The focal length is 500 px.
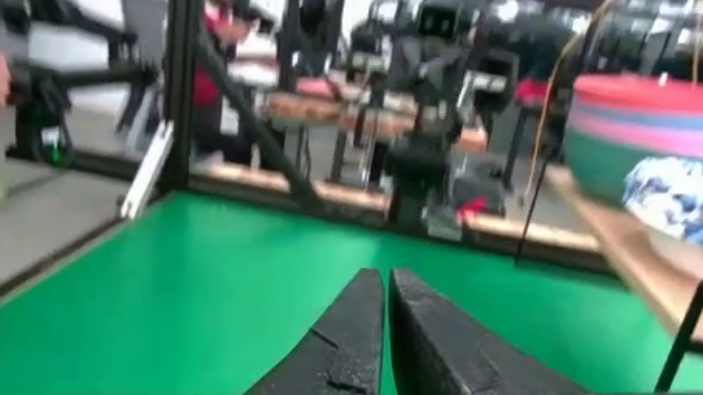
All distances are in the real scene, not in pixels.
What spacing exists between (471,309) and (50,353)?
0.426m

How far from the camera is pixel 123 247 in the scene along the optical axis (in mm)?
593

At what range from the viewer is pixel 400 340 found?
3.61 inches

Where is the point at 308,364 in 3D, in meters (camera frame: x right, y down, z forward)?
(-0.006, 0.022, 0.066)

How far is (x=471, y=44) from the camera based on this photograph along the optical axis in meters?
0.576

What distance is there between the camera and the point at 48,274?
0.508 metres

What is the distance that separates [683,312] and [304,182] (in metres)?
0.548

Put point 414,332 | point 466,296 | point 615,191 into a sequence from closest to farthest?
point 414,332 → point 615,191 → point 466,296

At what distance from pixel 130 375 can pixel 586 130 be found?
488 mm

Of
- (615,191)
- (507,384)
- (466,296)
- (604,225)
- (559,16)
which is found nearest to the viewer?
(507,384)

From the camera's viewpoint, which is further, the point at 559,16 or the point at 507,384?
the point at 559,16

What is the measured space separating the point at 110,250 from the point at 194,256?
94 millimetres

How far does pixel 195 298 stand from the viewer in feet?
1.686

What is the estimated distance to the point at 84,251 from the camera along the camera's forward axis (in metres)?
0.565

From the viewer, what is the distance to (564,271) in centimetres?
73.7

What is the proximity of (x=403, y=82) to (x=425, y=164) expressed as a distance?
18.9cm

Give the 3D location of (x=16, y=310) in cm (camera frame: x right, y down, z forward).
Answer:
(-30.0, 10.1, 44.4)

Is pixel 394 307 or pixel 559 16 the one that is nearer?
pixel 394 307

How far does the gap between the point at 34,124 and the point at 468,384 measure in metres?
0.926

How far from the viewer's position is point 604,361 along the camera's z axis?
522 mm

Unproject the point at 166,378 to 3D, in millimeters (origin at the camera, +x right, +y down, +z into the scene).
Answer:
(-146, 143, 394)

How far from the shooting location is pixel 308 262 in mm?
635
